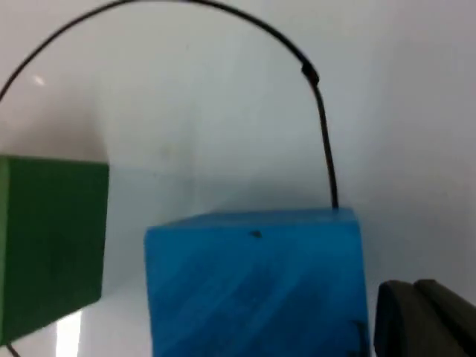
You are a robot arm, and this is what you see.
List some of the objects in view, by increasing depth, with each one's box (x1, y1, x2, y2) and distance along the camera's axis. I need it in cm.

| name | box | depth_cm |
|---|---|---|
| blue block | [145, 209, 370, 357] | 10.7 |
| green block | [0, 156, 109, 345] | 13.5 |
| black cord | [0, 0, 339, 209] | 15.4 |

